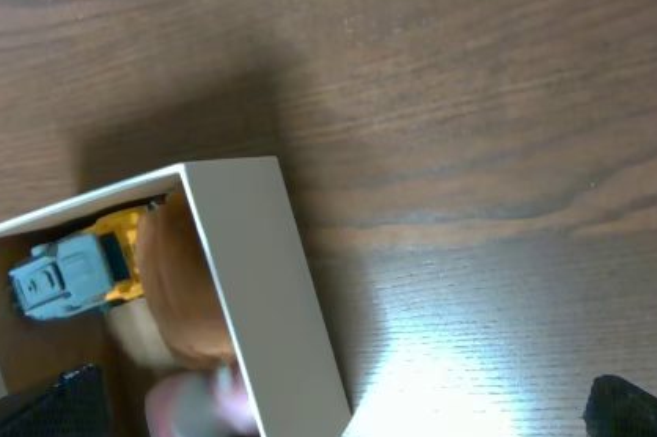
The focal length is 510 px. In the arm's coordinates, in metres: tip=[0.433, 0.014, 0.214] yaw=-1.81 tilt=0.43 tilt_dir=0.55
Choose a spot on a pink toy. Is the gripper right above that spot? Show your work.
Pink toy: at (198, 407)
Going straight down, the gripper lands at: (459, 235)
Offset right in the picture: about -0.157 m
Offset up in the picture: about -0.116 m
Picture right, in the arm's axes = (cos(yaw), sin(yaw)) = (cos(-1.81), sin(-1.81)) = (-0.237, -0.972)
Picture up, in the arm's axes = (-sin(yaw), cos(yaw)) = (0.972, -0.237)
Move = offset right * picture right + offset up * picture up = -0.157 * (-0.237, -0.972) + (-0.116) * (0.972, -0.237) = (-0.076, 0.180) m
Target = tip + move = (0.433, 0.014) + (-0.076, 0.180) = (0.357, 0.194) m
Length of the move = sqrt((-0.076)^2 + 0.180^2) = 0.195 m
Lined up (within 0.02 m)? 0.195 >= 0.02, so no
